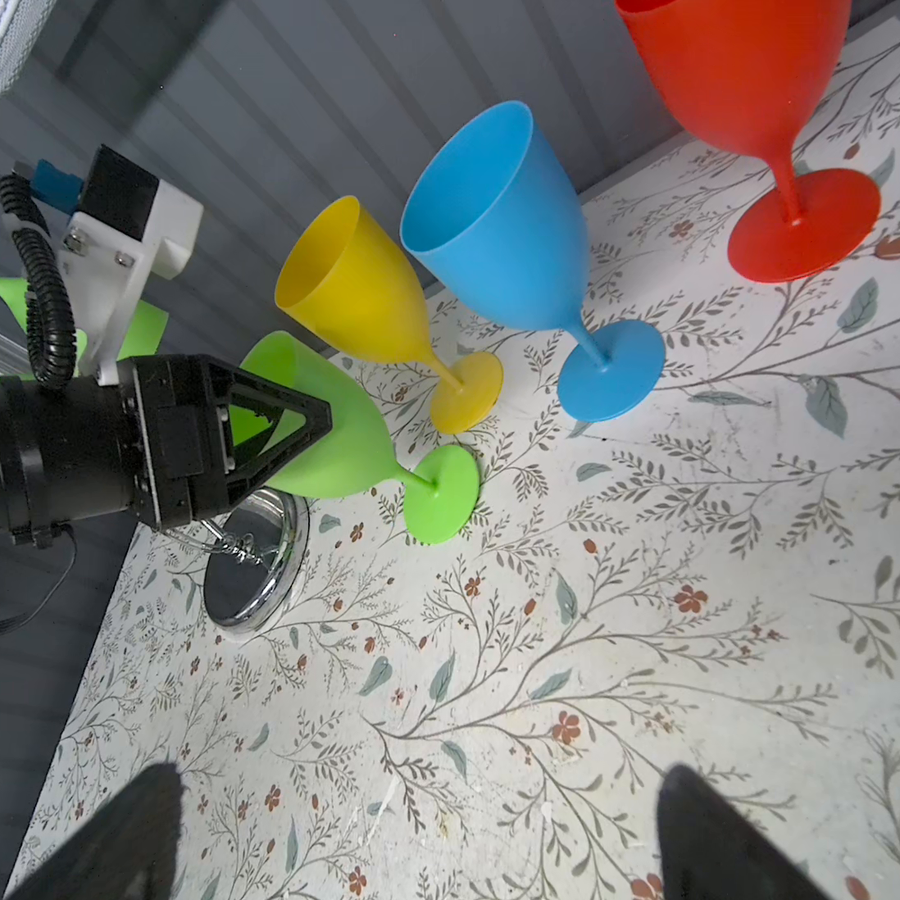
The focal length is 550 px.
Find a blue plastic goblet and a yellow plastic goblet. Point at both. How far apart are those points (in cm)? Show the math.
Blue plastic goblet: pixel (493, 216), depth ≈ 24.6 cm
Yellow plastic goblet: pixel (351, 292), depth ≈ 34.3 cm
Offset across the image ≈ 7.5 cm
Depth offset = 34.3 − 24.6 = 9.7 cm
Total distance = √(offset across the image² + depth offset²) = √(7.5² + 9.7²) = 12.3 cm
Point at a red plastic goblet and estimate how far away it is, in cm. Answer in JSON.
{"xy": [738, 59], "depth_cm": 22.7}
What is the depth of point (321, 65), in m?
0.444
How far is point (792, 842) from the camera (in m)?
0.218
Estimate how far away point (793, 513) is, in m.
0.266
